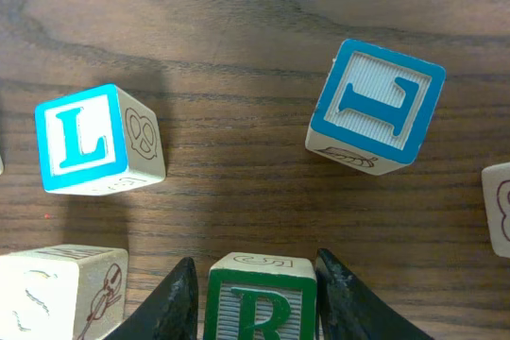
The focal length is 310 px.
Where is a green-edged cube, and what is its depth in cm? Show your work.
Position in the image: (262, 284)
Edge pixels: (208, 296), (315, 296)
Size in pixels = 315 − 208 = 107 px
Real size ≈ 2.9 cm
Depth = focal length × real size / size in pixels = 310 × 2.9 / 107 = 8.4 cm
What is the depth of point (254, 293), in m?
0.083
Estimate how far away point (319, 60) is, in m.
0.121
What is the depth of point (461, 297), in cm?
10.3
